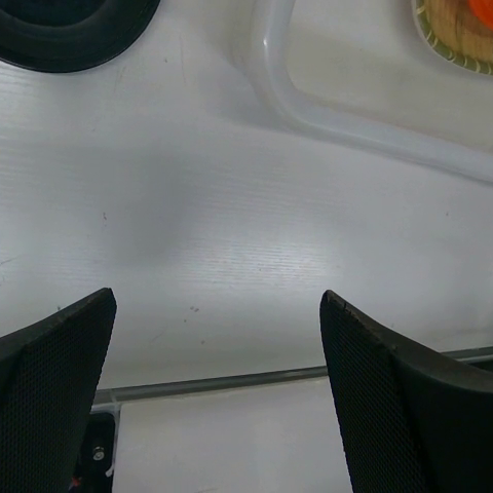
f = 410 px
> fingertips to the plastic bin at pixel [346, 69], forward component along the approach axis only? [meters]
0.260 meters
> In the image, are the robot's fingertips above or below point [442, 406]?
above
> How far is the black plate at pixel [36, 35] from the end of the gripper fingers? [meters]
0.217 meters
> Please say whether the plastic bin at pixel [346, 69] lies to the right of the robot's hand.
yes
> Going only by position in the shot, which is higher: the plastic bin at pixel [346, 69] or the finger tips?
the plastic bin at pixel [346, 69]
